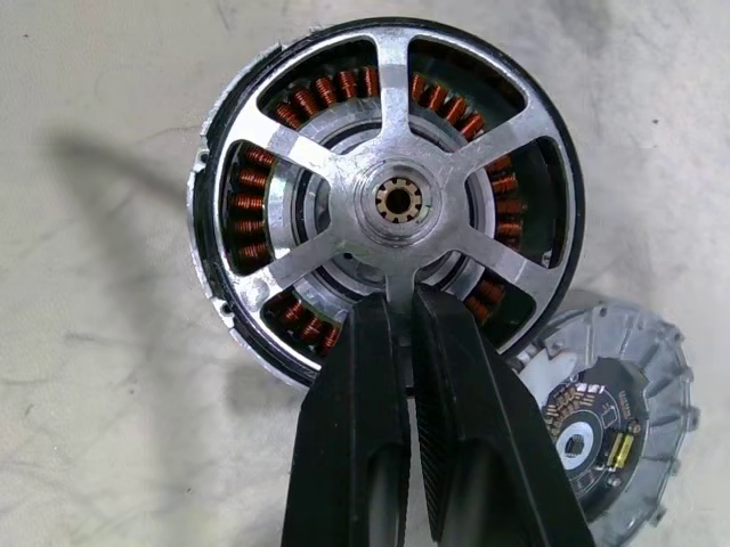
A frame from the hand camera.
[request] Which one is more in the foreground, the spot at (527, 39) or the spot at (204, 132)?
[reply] The spot at (204, 132).
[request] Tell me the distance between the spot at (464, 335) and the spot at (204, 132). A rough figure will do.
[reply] 7 cm.
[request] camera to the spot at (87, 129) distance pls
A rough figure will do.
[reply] 11 cm.
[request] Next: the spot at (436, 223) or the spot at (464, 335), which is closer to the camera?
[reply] The spot at (464, 335).
